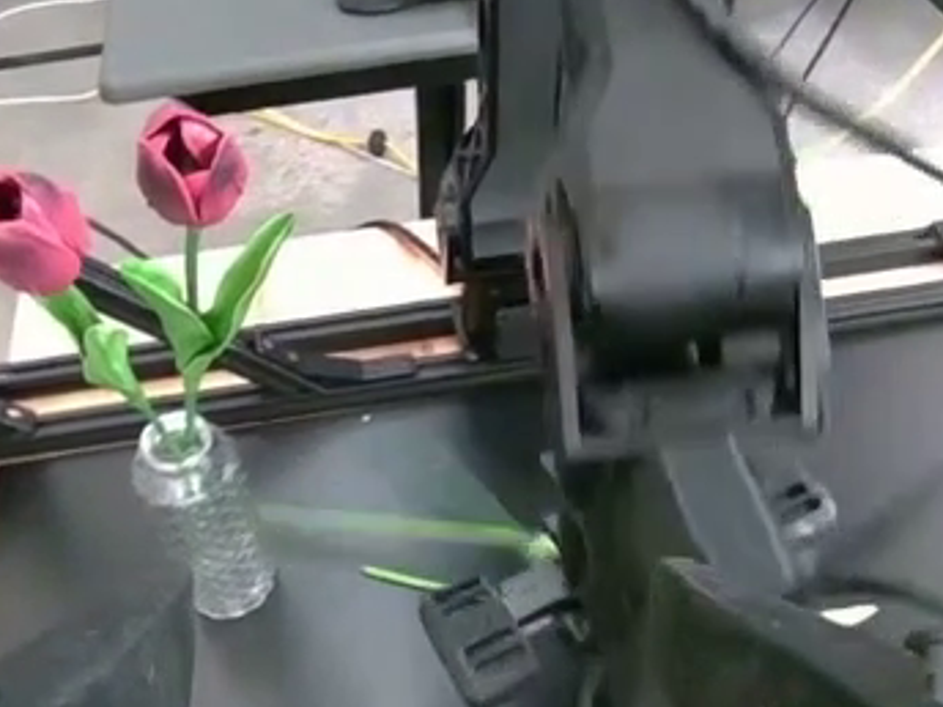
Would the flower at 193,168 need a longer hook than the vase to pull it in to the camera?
No.
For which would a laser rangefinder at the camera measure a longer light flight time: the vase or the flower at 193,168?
The vase.
